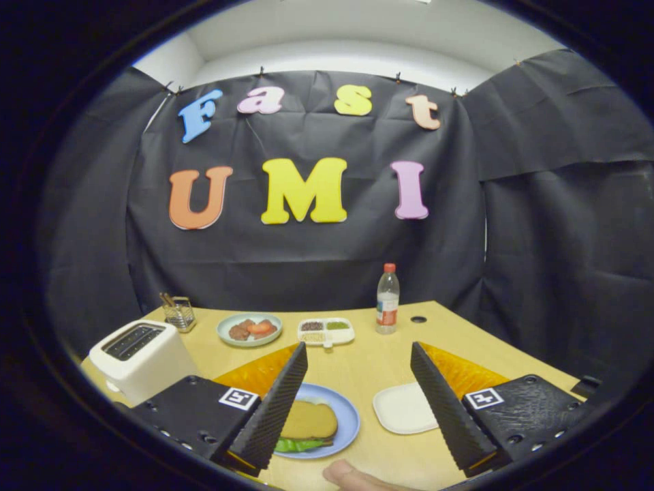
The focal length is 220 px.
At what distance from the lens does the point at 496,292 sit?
80.1 cm

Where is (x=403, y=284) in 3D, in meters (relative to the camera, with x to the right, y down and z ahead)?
(0.347, 0.204, 0.950)

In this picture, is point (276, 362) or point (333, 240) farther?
point (333, 240)

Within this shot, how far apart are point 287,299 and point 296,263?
0.590 feet

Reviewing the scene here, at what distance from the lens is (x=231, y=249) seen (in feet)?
2.814

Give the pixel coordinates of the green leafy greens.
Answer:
[296,445]

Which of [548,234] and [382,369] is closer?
[382,369]

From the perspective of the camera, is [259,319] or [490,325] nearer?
[259,319]

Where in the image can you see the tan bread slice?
[308, 419]

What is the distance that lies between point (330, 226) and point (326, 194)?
0.503ft

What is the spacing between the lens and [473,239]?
2.957 ft

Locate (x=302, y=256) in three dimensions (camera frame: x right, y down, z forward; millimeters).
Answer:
(-100, 49, 896)

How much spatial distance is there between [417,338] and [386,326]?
10.1cm

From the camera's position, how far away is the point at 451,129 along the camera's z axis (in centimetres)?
88.5

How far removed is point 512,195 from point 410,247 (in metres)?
0.577

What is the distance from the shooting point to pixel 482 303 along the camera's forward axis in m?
0.887

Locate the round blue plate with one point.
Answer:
[347, 416]

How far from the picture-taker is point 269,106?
84.9 cm

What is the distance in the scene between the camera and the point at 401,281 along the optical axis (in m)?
0.947

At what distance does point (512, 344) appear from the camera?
0.638 m

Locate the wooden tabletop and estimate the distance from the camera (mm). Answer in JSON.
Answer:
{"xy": [360, 361], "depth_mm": 447}
